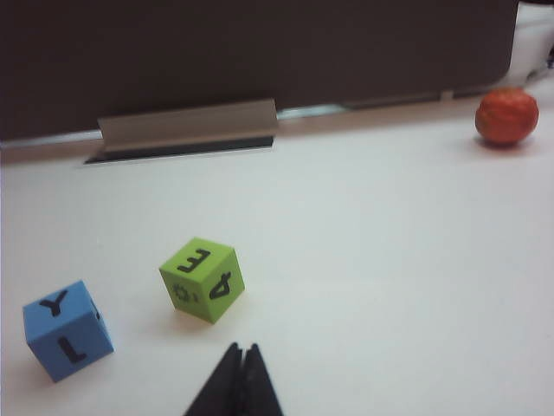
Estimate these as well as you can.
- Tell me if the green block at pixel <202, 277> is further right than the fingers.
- no
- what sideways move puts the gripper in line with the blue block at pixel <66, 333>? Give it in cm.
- 16.7 cm left
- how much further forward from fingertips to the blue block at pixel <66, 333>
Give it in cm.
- around 15.2 cm
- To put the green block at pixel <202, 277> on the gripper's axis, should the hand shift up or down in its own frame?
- down
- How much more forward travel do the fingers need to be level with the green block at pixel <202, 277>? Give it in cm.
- around 19.2 cm
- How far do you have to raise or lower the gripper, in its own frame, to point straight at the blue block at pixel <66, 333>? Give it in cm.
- 17.1 cm down
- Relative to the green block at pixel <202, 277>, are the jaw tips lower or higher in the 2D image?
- lower
